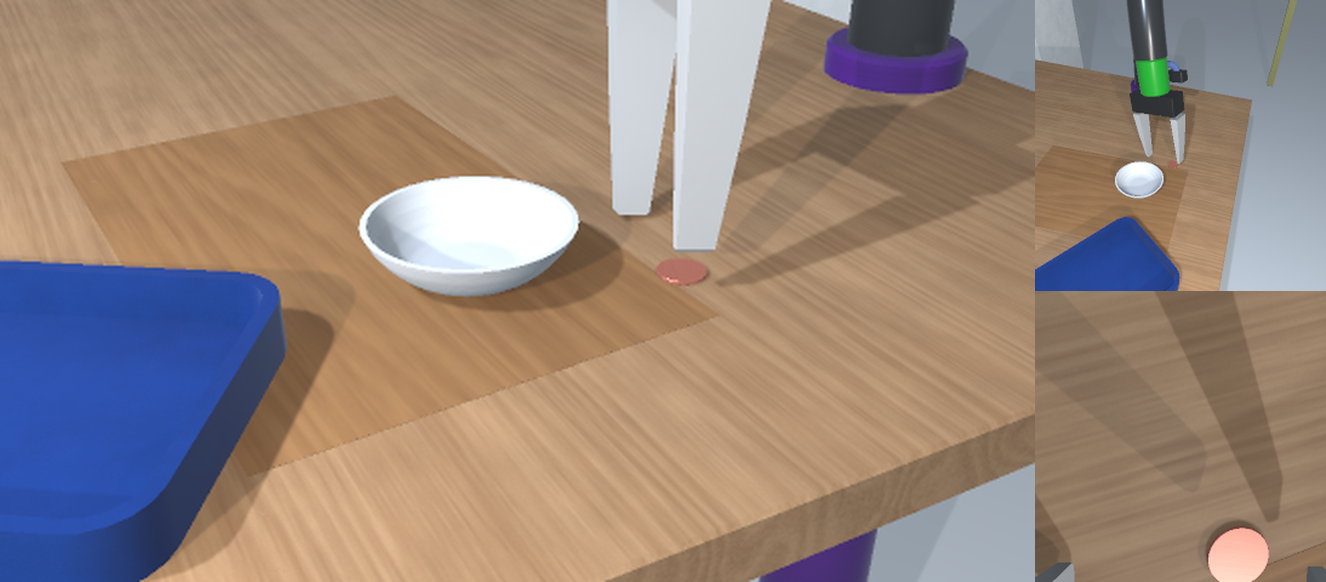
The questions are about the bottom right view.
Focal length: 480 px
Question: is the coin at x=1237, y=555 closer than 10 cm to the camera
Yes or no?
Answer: No.

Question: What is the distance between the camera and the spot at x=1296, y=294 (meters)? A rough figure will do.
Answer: 0.16 m.

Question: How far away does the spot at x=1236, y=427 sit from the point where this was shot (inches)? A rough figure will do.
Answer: 6 in.

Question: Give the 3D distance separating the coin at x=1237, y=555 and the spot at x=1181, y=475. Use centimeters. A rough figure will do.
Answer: 4 cm.

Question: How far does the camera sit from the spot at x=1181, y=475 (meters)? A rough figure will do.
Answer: 0.17 m.

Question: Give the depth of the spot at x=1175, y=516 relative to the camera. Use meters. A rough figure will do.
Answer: 0.17 m.

